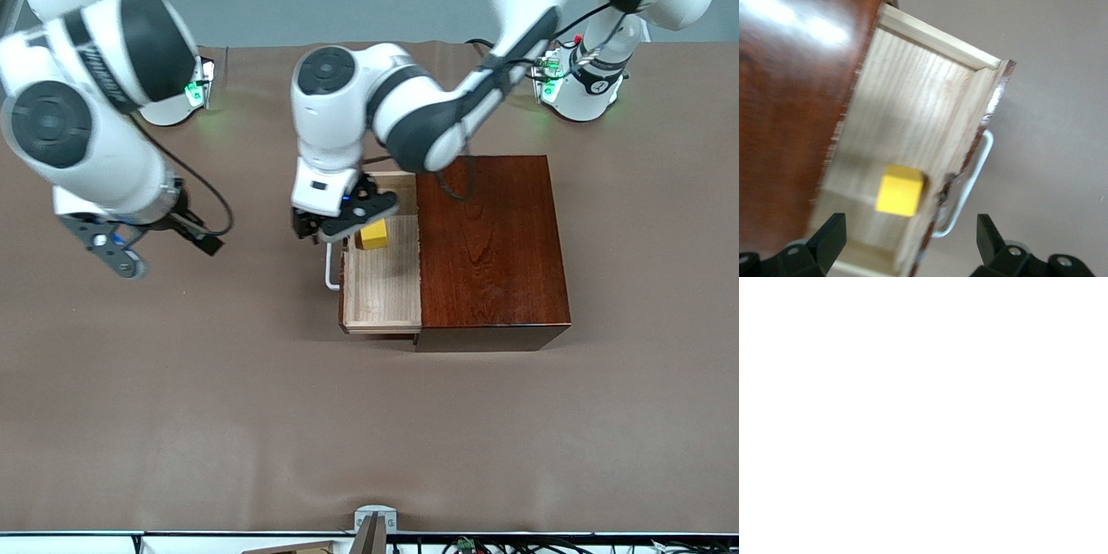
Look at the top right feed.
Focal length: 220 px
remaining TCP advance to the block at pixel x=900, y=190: 4.8 inches
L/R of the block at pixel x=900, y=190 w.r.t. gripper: Left
